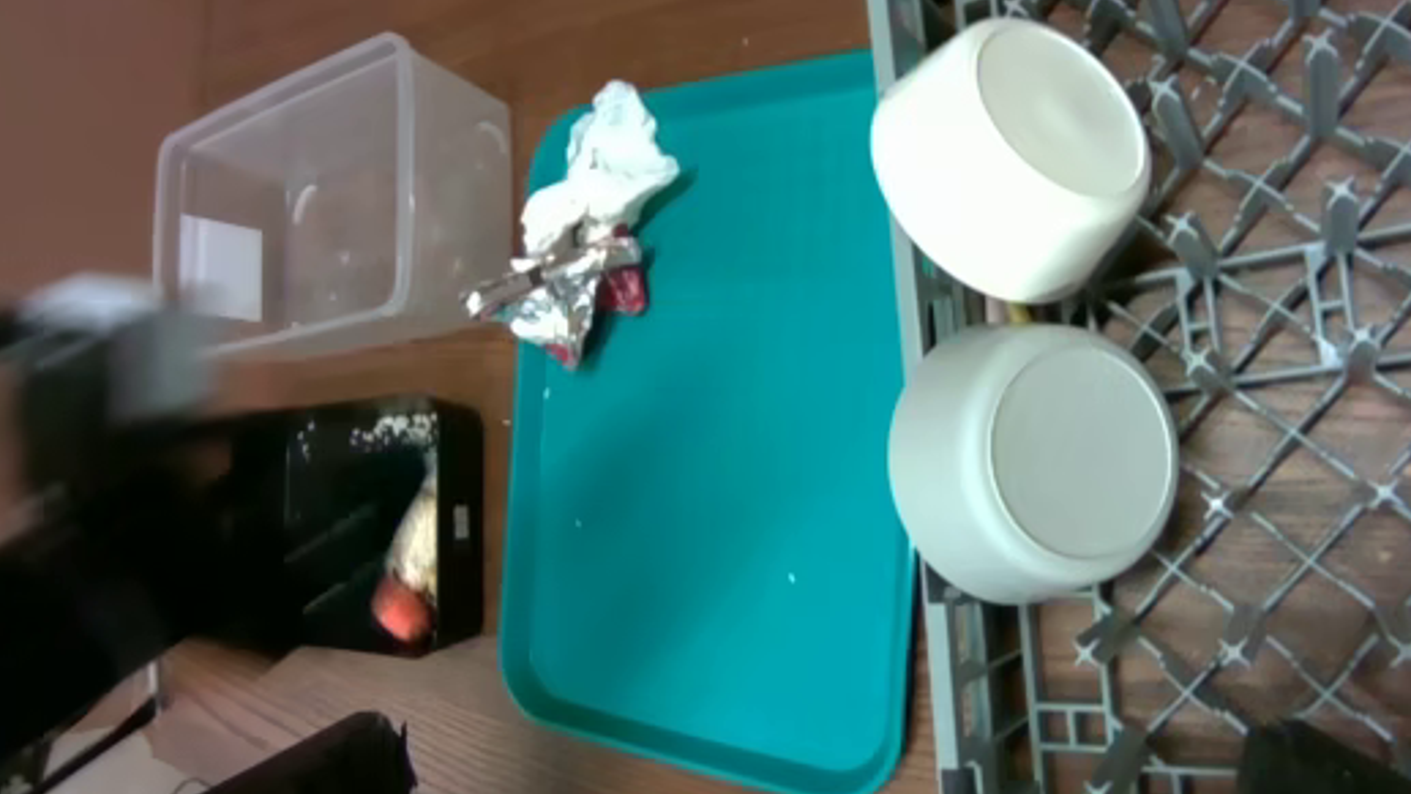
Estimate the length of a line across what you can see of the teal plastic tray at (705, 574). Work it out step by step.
Physical span ~ 41.3 cm
Edge pixels: (698, 767), (733, 77)
Apparent span = sqrt((733 - 698)**2 + (767 - 77)**2) = 691 px
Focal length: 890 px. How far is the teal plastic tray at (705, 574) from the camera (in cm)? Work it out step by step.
Depth = focal length * physical span / apparent span = 890 * 41.3 / 691 = 53.2 cm
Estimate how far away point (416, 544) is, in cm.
64.8
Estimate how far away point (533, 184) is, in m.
0.61
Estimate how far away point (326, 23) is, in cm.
77.5
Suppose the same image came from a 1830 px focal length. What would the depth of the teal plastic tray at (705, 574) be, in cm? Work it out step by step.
Depth = focal length * physical span / apparent span = 1830 * 41.3 / 691 = 109.4 cm
